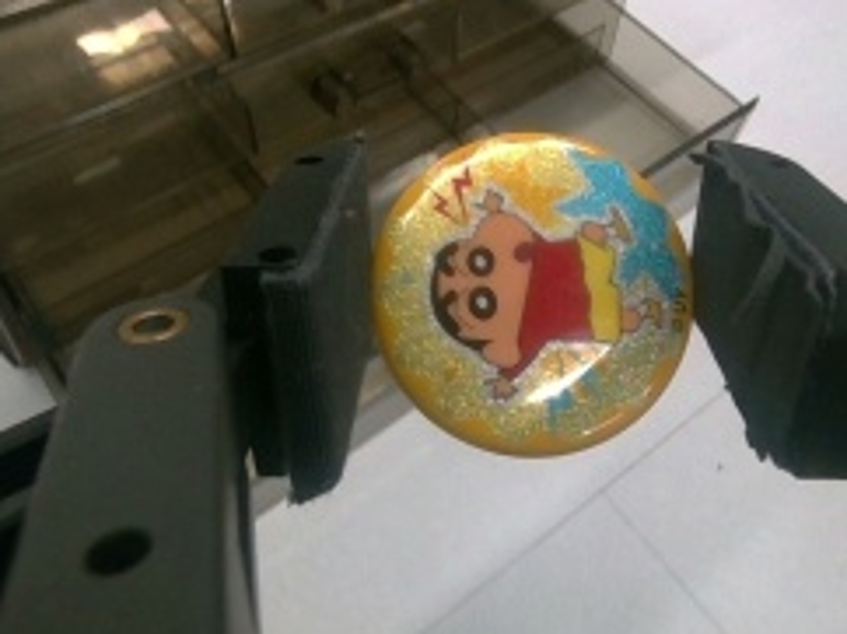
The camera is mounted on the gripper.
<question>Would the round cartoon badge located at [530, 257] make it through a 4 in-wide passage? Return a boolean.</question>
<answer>True</answer>
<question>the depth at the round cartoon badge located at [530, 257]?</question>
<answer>105 mm</answer>
